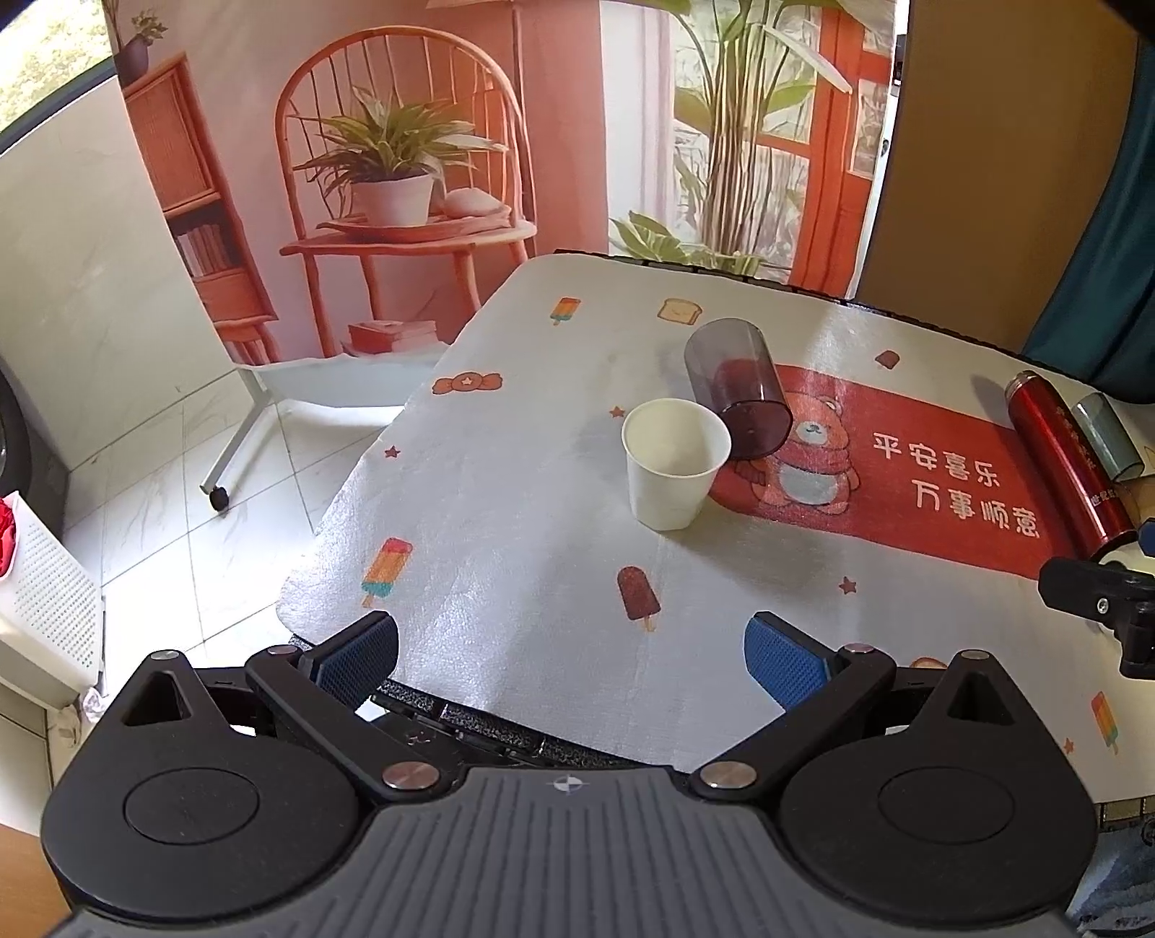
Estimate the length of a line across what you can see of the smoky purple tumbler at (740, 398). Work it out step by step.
Real size: about 11.2 cm
Opposite edges: (712, 321), (763, 459)
Size in pixels = sqrt((763 - 712)^2 + (459 - 321)^2) = 147 px
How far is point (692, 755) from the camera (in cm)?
26.3
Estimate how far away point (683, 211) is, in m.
0.690
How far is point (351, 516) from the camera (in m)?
0.372
